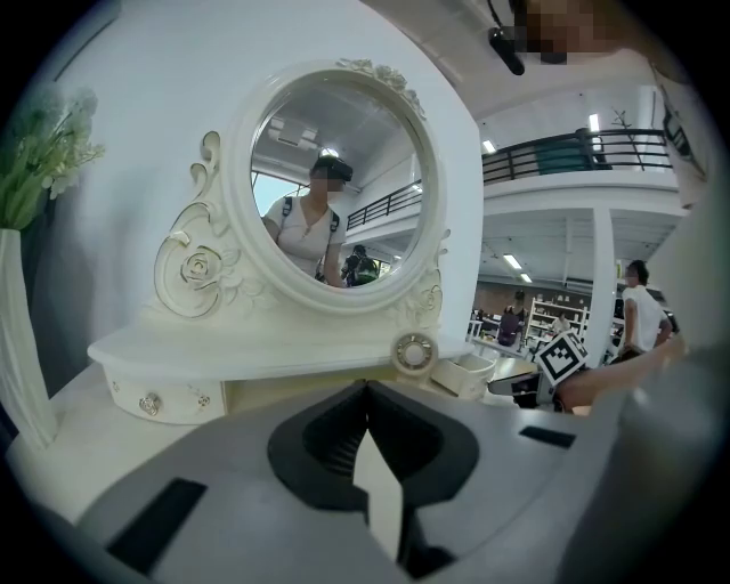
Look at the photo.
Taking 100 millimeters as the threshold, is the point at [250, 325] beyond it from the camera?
yes
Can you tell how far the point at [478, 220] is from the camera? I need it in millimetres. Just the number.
696
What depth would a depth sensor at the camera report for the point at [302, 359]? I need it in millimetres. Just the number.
225
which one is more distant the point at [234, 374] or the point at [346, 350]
point at [346, 350]
